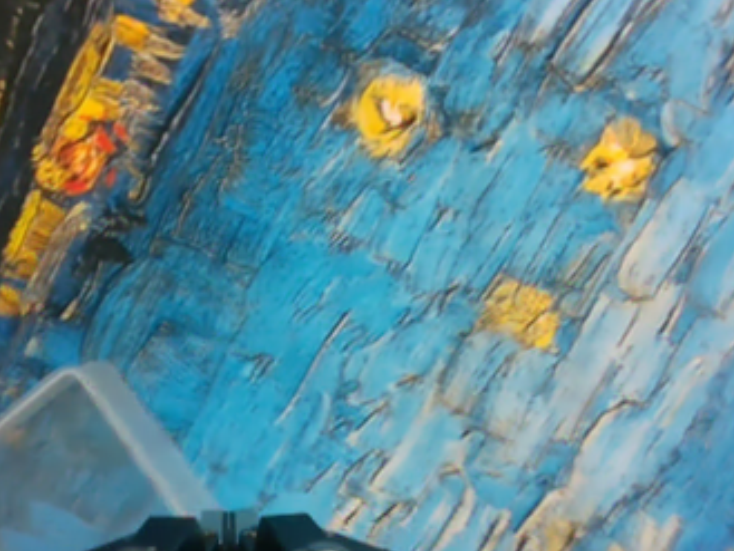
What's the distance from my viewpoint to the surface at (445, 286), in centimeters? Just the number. 31.7
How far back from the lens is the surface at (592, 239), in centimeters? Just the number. 31.6
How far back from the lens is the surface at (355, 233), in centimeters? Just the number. 31.1
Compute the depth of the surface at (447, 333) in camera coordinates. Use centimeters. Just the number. 31.9
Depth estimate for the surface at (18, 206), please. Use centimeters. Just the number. 30.2
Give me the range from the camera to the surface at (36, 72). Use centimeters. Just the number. 29.7
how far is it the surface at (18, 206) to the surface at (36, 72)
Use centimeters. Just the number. 4.1
